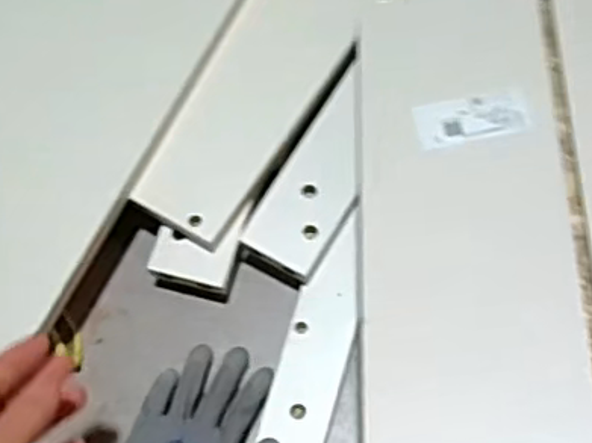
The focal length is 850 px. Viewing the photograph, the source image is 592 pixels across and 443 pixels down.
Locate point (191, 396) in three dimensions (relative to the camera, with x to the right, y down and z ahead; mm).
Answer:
(-75, 128, 624)

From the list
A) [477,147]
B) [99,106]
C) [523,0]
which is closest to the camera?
[477,147]

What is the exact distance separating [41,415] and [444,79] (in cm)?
35.1

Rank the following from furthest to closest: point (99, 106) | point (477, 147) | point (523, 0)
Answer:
point (99, 106) → point (523, 0) → point (477, 147)

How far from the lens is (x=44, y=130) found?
2.778ft

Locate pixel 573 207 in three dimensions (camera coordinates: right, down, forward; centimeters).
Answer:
(18.0, -1.0, 53.8)

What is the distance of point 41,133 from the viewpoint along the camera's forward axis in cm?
84.8

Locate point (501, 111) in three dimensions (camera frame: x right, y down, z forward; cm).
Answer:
(14.4, -7.7, 59.2)

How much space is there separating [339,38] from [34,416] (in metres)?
0.398

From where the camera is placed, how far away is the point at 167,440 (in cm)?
59.8

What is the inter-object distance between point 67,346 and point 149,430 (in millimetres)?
104

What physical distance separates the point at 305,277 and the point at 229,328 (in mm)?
74

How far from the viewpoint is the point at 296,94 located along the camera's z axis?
692 mm

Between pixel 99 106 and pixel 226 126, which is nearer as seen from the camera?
pixel 226 126

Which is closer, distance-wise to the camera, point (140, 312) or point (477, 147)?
point (477, 147)

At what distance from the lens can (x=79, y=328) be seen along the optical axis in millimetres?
672

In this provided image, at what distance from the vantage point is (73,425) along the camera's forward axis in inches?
25.27

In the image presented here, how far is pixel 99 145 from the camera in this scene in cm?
85.6

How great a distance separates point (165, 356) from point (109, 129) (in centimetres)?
28.8

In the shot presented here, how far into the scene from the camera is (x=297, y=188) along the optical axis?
66.7cm

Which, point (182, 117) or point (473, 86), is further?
point (182, 117)

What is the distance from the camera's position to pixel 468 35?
63.1 centimetres

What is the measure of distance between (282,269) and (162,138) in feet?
0.447
